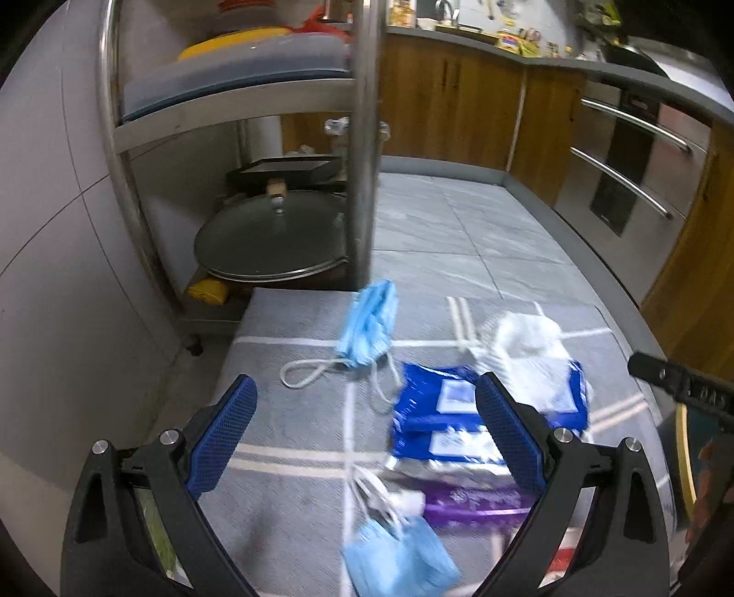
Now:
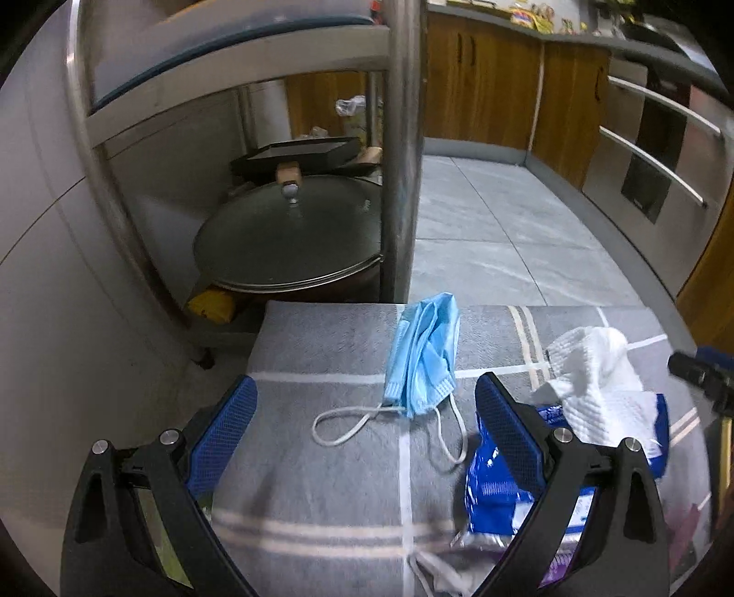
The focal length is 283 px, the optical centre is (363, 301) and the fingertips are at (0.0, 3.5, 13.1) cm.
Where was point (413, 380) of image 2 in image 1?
[358, 341]
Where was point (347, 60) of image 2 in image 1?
[322, 104]
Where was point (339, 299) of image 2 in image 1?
[309, 288]
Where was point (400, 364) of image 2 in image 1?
[349, 330]
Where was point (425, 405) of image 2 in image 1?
[365, 358]
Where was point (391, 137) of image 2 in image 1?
[354, 163]
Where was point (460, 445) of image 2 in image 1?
[394, 393]
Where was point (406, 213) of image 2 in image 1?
[364, 223]
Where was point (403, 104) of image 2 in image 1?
[363, 138]
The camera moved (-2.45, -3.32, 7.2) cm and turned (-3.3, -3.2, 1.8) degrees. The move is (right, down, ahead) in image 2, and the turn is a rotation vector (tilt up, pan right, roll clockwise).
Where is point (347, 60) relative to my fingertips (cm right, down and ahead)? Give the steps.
Match in image 1: (322, 104)
Lens distortion: too large to triangulate
Depth by eye ≈ 15.0 cm
Right of the camera ≈ -1.2 cm
Down from the camera ≈ -17.5 cm
From the fingertips = (right, down, depth) − fingertips = (-1.2, -17.5, 15.0) − (0.0, 3.5, 13.1) = (-1.2, -21.0, 1.9) cm
Would closing now pinch that exact spot? no
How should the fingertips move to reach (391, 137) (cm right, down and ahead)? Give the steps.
Match in image 1: (354, 163)
Lens distortion: too large to triangulate
Depth by eye ≈ 20.2 cm
Right of the camera ≈ 2.2 cm
Down from the camera ≈ -13.3 cm
From the fingertips = (right, down, depth) − fingertips = (2.2, -13.3, 20.2) − (0.0, 3.5, 13.1) = (2.2, -16.8, 7.1) cm
Would closing now pinch that exact spot? no
